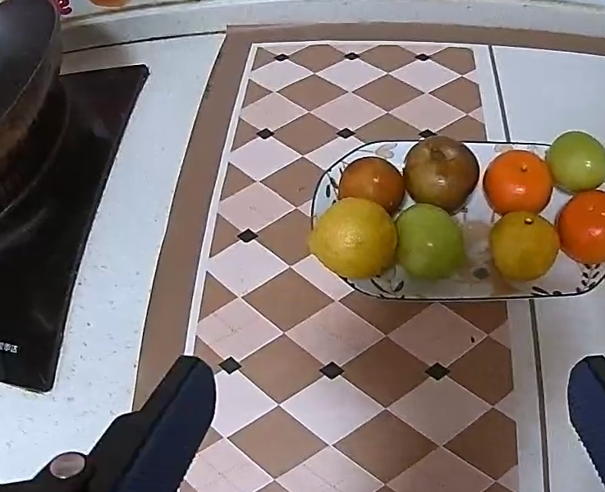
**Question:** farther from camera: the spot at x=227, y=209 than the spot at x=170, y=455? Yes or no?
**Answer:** yes

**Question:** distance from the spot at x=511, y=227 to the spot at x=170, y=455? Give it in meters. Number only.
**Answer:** 0.335

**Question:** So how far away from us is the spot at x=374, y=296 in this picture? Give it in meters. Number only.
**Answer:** 0.387

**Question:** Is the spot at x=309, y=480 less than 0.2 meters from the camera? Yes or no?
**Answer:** no

